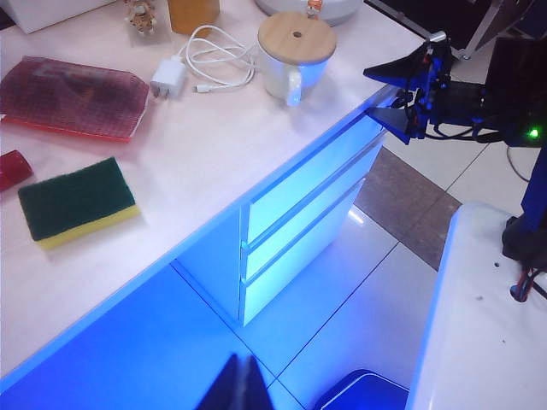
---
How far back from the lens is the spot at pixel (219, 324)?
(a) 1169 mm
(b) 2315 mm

(a)

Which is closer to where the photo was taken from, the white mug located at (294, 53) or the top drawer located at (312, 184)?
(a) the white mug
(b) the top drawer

(a)

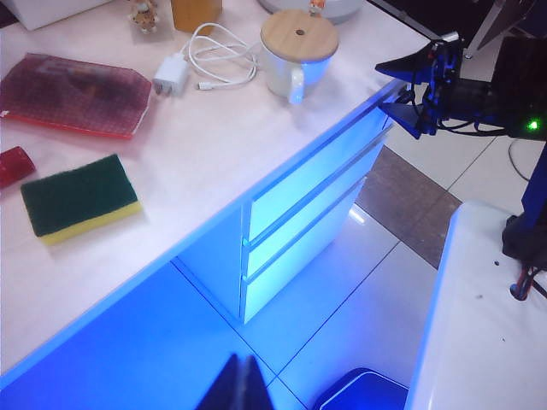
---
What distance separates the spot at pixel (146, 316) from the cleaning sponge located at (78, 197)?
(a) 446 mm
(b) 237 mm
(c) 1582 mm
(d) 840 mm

(d)

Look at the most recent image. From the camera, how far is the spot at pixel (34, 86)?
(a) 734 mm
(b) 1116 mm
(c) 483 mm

(c)

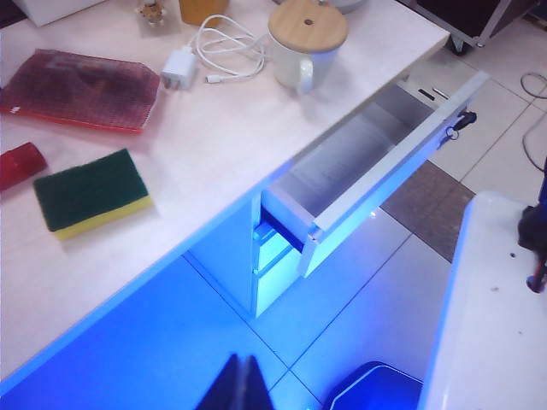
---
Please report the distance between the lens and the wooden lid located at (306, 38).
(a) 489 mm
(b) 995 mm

(a)

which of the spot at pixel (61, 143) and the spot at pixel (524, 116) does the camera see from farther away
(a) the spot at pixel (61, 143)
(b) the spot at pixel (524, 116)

(b)

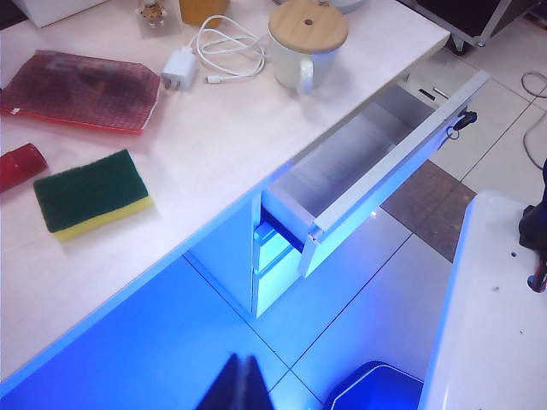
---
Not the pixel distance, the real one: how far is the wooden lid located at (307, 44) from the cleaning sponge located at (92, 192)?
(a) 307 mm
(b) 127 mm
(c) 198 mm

(a)

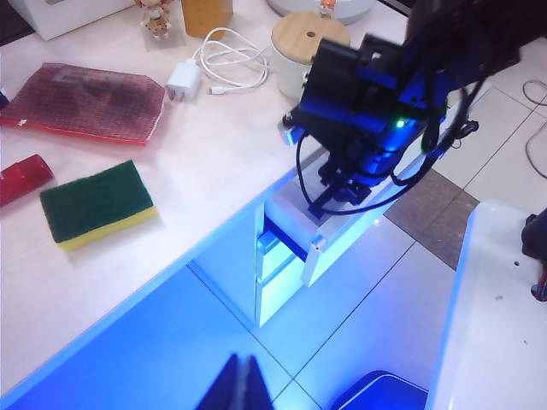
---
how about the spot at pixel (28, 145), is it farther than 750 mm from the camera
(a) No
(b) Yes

(a)

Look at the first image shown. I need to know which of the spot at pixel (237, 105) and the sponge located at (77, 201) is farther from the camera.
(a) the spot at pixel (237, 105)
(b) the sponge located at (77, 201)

(a)

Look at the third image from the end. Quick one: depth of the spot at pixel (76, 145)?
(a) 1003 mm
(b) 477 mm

(b)

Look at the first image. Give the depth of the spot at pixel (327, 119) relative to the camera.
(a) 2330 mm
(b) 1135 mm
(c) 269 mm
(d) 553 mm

(d)

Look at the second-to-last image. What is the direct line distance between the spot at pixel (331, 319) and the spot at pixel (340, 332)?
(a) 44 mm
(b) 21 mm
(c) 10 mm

(a)

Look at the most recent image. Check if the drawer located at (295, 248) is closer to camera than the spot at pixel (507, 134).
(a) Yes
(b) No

(a)

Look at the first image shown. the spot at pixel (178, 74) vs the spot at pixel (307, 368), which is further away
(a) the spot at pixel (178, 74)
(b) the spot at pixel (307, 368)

(b)

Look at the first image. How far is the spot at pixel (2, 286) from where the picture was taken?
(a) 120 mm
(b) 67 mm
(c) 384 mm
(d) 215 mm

(c)

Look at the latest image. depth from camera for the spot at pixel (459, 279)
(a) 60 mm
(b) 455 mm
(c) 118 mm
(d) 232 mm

(b)

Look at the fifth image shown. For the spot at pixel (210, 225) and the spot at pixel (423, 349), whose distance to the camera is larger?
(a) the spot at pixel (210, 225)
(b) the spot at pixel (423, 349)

(b)

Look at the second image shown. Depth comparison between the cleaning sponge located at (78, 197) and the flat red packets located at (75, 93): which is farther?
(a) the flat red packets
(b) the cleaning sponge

(a)

